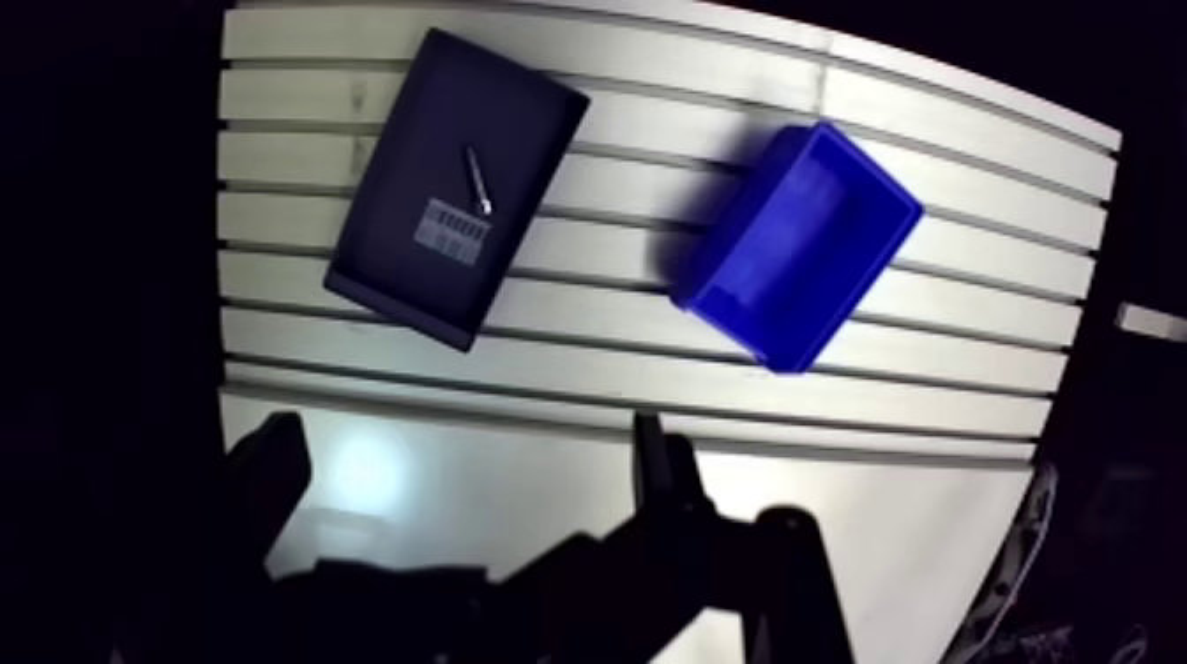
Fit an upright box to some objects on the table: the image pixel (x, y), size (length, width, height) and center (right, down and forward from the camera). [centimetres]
black tray: [474, 140]; [20.7, 13.0, 2.5]; [-10.6, -10.5, 48.0] cm
blue plastic bin: [815, 223]; [16.6, 11.3, 7.5]; [14.5, -6.4, 47.5] cm

